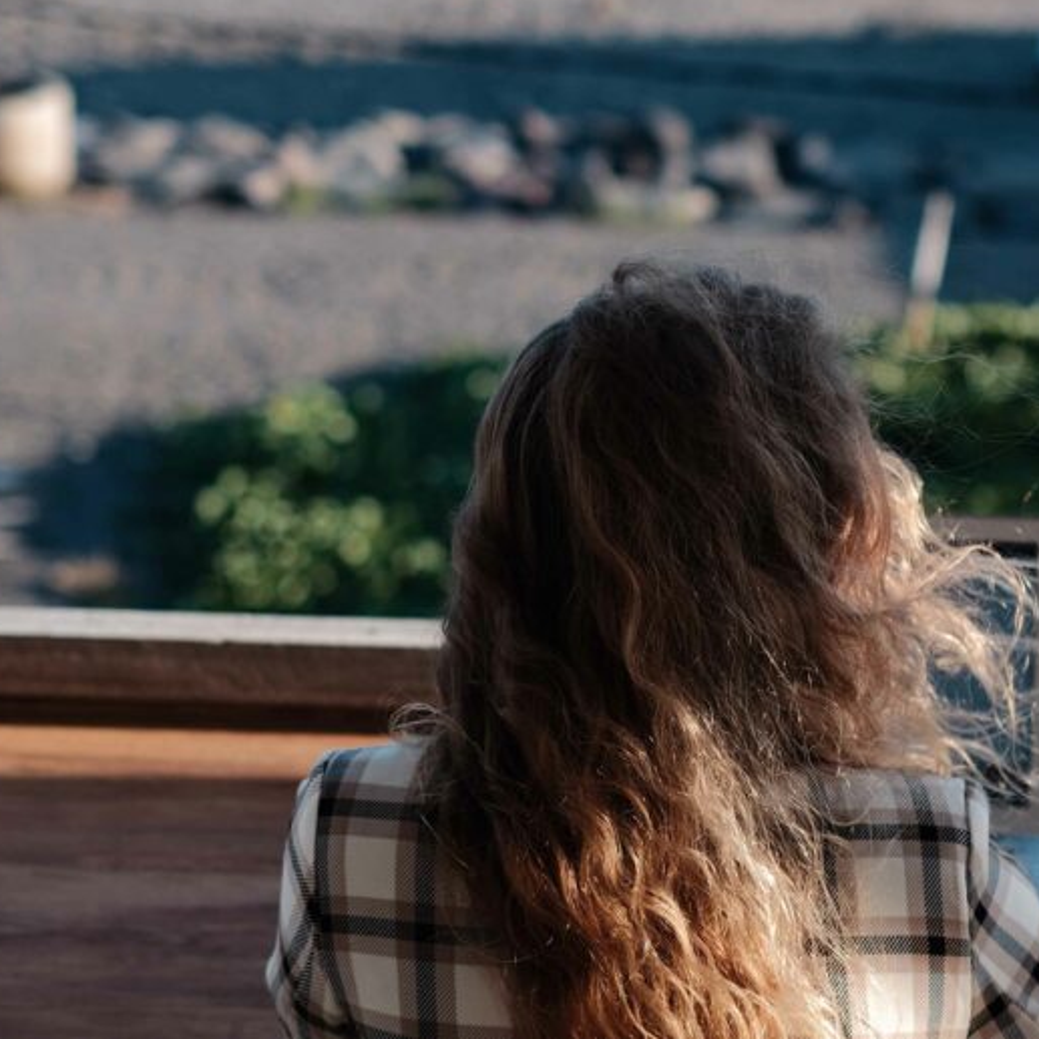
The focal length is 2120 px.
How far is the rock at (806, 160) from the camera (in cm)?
1119.5
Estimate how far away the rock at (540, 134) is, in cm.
1168.0
